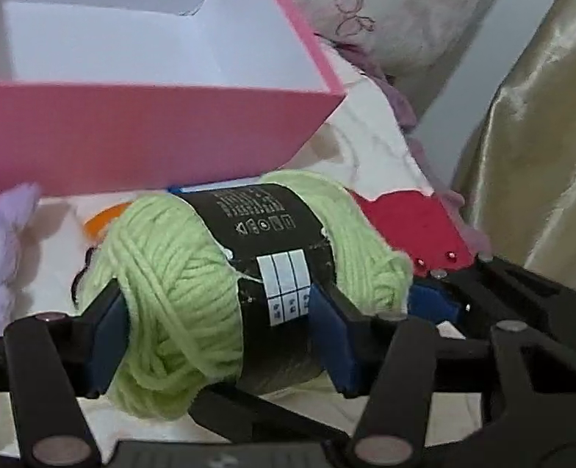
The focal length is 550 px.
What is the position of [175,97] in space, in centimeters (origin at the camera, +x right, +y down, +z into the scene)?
(-6.2, -7.6, 29.4)

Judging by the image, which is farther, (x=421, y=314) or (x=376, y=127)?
(x=376, y=127)

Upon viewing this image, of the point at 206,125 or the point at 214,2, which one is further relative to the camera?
the point at 214,2

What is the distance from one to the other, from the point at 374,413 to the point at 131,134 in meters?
0.268

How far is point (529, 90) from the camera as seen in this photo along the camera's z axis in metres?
0.708

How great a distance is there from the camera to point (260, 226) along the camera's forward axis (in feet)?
0.521

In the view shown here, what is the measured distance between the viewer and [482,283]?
21.0 centimetres

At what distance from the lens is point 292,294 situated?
0.153 metres

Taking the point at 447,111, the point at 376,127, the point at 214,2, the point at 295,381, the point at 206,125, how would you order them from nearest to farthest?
the point at 295,381, the point at 206,125, the point at 214,2, the point at 376,127, the point at 447,111

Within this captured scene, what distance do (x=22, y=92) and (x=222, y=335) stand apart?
172 mm

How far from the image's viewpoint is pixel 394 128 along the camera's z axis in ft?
1.876

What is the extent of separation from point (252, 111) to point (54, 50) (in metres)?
0.184

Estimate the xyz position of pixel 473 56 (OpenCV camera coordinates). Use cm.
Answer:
(36.5, -32.8, 97.4)

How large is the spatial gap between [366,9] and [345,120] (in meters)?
0.149

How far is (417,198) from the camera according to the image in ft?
1.747

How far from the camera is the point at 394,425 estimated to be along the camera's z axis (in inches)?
2.78

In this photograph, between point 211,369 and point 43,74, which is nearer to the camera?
point 211,369

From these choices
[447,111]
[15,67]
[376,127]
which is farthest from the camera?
[447,111]

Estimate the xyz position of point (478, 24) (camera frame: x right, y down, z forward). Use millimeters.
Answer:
(375, -386, 950)

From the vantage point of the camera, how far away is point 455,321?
7.92 inches

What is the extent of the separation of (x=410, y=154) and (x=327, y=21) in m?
0.173

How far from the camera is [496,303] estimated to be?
196 millimetres

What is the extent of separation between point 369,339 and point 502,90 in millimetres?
716
